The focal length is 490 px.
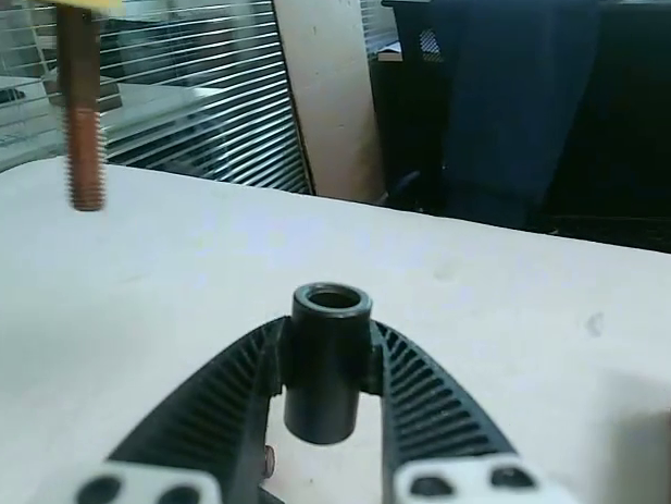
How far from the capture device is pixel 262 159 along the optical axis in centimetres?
115.1

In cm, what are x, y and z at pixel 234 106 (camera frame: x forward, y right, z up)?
(106.4, -21.8, 31.4)

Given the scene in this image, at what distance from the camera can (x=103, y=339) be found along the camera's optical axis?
0.360 m

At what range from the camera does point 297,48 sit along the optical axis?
1.117 m

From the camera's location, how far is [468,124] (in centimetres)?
50.3

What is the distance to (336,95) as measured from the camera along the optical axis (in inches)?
51.42

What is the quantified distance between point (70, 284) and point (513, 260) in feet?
1.259

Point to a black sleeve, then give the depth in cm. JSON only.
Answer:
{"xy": [327, 395], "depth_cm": 12.2}

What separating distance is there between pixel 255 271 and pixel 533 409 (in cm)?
24.9

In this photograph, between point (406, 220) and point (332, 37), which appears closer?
point (406, 220)

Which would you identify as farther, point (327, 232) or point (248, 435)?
point (327, 232)

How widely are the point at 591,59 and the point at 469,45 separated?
112mm

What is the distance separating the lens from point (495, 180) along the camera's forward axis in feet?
1.651

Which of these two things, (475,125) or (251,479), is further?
(475,125)

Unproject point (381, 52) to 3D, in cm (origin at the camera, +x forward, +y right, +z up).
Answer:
(155.2, 14.5, 63.0)

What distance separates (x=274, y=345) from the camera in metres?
0.117

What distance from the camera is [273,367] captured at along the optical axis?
4.54 inches

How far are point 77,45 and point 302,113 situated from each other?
42.53 inches
